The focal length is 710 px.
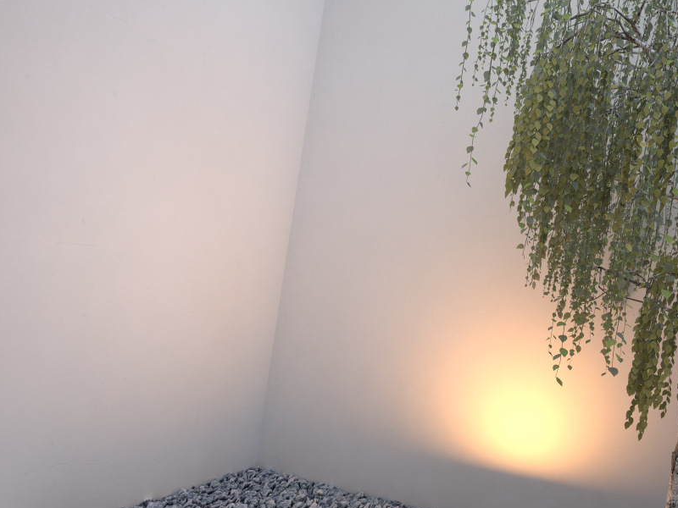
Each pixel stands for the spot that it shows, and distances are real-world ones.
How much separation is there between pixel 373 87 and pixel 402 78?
18 cm

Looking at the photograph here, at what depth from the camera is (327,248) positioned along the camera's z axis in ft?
13.5

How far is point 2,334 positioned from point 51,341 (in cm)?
20

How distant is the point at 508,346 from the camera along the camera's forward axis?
353cm

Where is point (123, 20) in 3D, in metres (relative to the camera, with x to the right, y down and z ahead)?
(-0.81, -0.89, 3.16)

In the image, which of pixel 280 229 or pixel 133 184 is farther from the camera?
pixel 280 229

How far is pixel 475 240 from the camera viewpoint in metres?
3.68

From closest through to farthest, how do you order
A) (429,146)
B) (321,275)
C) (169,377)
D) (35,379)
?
(35,379), (169,377), (429,146), (321,275)

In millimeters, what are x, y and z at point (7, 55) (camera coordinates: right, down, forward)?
(-1069, -644, 2793)

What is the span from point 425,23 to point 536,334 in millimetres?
1773

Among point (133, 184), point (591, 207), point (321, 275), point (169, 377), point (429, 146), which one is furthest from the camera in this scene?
point (321, 275)

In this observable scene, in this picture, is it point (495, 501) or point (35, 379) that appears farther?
point (495, 501)

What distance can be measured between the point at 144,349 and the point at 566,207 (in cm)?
216

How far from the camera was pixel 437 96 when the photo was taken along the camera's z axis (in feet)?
12.6

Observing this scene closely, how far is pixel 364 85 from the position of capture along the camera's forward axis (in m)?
4.08

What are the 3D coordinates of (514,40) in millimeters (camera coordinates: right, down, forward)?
(618, -787, 2618)

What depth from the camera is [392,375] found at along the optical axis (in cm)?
385

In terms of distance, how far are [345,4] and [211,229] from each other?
1.48 m

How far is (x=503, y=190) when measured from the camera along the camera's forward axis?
362cm

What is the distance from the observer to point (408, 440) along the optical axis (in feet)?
12.4

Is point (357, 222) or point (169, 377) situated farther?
point (357, 222)

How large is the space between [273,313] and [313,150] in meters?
0.94

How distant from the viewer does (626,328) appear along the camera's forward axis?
3.23 m
